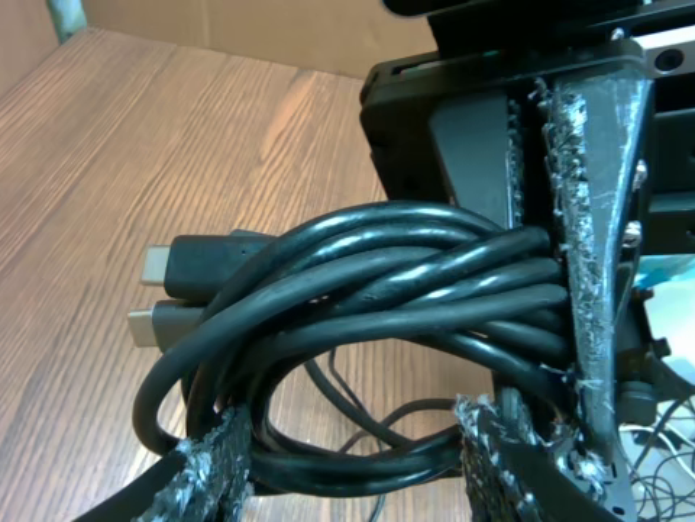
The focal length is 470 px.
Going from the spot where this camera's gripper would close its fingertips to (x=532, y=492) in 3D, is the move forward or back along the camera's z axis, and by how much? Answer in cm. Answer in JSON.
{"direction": "back", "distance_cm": 3.4}

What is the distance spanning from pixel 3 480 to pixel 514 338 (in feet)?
1.496

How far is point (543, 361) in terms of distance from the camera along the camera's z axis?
89 millimetres

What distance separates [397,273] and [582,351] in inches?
1.46

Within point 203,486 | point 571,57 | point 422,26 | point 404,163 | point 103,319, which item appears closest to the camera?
point 203,486

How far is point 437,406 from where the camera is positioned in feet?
1.522

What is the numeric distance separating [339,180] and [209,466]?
1.967ft

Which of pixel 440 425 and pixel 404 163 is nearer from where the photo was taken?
pixel 404 163

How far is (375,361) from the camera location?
48.7cm

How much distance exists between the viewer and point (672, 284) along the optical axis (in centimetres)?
33.0

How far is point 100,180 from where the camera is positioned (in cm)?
59.7

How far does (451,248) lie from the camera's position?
8.9cm

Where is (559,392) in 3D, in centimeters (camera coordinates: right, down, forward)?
(4.0, 2.5, 8.8)

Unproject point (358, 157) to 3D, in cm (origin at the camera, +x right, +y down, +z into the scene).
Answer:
(1.7, -15.1, 68.9)

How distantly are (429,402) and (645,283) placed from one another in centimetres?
22.4

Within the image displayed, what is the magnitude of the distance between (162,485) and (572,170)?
0.093m

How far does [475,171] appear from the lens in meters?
0.109

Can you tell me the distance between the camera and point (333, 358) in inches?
19.00

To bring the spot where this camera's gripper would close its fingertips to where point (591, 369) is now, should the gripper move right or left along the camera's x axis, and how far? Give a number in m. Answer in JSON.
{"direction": "right", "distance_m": 0.042}

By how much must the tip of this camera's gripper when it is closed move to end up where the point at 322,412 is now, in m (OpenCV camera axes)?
(-0.026, 0.110, 0.353)

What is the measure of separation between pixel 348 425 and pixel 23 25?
0.729m

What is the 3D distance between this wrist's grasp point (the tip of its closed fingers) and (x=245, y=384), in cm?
2.4

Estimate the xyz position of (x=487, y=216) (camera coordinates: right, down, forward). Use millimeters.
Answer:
(31, -10, 103)

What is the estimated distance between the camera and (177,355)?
0.287 feet

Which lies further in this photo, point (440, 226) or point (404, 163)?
point (404, 163)

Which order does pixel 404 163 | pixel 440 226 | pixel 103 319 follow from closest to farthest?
pixel 440 226
pixel 404 163
pixel 103 319

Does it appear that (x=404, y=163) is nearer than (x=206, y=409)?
No
